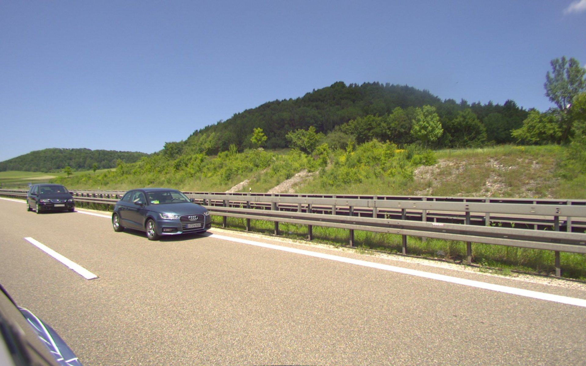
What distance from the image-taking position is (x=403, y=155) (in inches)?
1403

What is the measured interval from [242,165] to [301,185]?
17609 mm

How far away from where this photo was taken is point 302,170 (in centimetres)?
4646

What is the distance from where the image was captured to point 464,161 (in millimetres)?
32236

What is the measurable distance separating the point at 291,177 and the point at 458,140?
51.3 meters

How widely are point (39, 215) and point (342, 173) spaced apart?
27782mm

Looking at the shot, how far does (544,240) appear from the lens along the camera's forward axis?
194 inches

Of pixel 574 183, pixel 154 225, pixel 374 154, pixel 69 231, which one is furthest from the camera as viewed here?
pixel 374 154

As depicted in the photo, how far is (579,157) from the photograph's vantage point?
24.5m

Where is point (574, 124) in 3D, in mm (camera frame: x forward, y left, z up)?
(40885, -38472, 7501)

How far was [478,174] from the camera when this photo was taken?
92.1 ft

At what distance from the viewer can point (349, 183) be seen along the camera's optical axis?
35.2 m

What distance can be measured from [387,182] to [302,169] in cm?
1654

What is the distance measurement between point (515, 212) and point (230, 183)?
155ft

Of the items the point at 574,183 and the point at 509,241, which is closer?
the point at 509,241

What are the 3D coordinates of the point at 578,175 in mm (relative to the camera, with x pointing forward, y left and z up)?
(23133, -22001, 480)

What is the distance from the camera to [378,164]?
37127mm

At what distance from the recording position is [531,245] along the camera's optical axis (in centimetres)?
505

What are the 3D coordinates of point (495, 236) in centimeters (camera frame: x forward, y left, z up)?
(538, -366, -94)

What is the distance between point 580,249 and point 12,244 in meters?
12.2

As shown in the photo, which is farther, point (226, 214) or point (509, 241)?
point (226, 214)

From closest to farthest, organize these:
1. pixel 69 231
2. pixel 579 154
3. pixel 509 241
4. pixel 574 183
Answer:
pixel 509 241, pixel 69 231, pixel 574 183, pixel 579 154

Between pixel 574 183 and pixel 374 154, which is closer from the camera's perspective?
pixel 574 183
